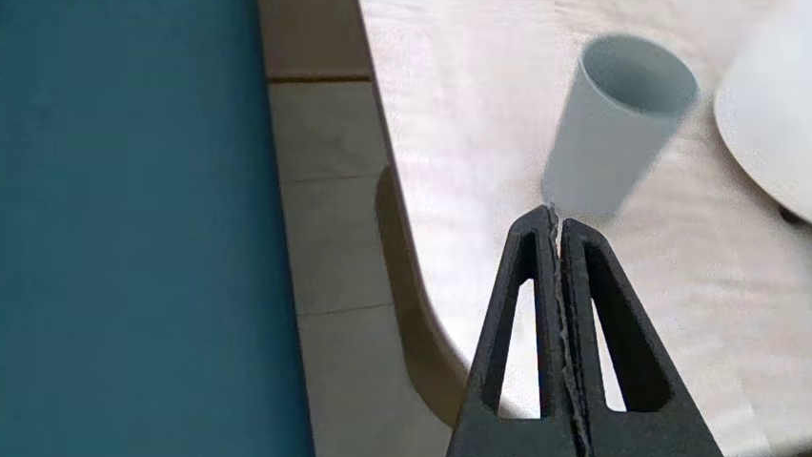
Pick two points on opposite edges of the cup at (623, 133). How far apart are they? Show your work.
Physical size ≈ 6.5 cm
Endpoints: (563, 110), (662, 148)
Apparent size = sqrt((662 - 563)^2 + (148 - 110)^2) = 106 px
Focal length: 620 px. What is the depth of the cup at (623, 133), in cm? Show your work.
Distance from the camera = focal length * physical size / apparent size = 620 * 6.5 / 106 = 38.0 cm
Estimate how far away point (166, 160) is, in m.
0.77
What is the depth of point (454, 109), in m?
0.48
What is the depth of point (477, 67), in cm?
52.2
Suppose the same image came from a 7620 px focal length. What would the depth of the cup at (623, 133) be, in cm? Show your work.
Distance from the camera = focal length * physical size / apparent size = 7620 * 6.5 / 106 = 467.3 cm
